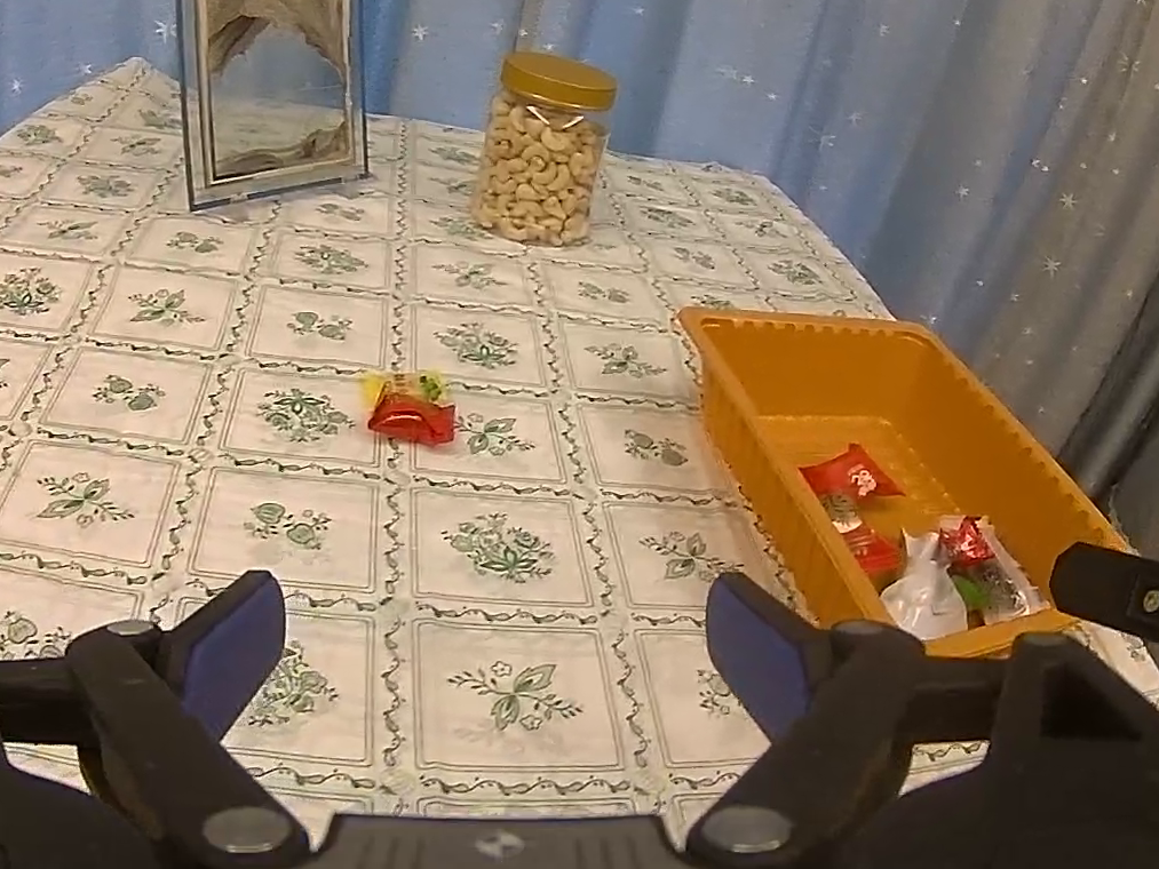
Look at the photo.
**How long is the nut jar in reality? (Unit: m) Digits only.**
0.152

**Width across the nut jar, please. (Unit: m) Digits only.**
0.092

**quick check: the nut jar or the orange tray closer to cam?**
orange tray

